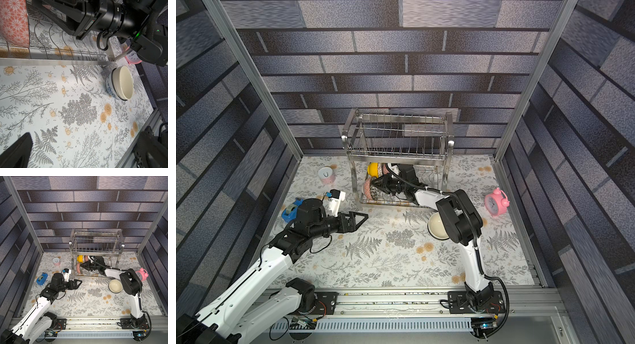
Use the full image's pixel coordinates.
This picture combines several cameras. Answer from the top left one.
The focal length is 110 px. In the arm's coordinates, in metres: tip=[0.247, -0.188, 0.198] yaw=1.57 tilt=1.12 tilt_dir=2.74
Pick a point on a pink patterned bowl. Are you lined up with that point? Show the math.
Pink patterned bowl: at (11, 11)
Spot straight below the gripper: (27, 138)
Offset right in the image ≈ -0.088 m
Offset up in the image ≈ 0.148 m
Image right, in the arm's axes = (cos(yaw), sin(yaw)) = (cos(1.57), sin(1.57)) = (0.001, 1.000)
Image up, in the arm's axes = (-sin(yaw), cos(yaw)) = (-1.000, 0.001)
Move = offset right × image right + offset up × image up = -0.088 × (0.001, 1.000) + 0.148 × (-1.000, 0.001) = (-0.148, -0.088) m
New position = tip + move = (0.247, -0.188) + (-0.148, -0.088) = (0.099, -0.276) m
Distance to move = √((-0.148)² + (-0.088)²) = 0.172 m
Lined up (within 0.02 m)? 0.172 ≥ 0.02, so no
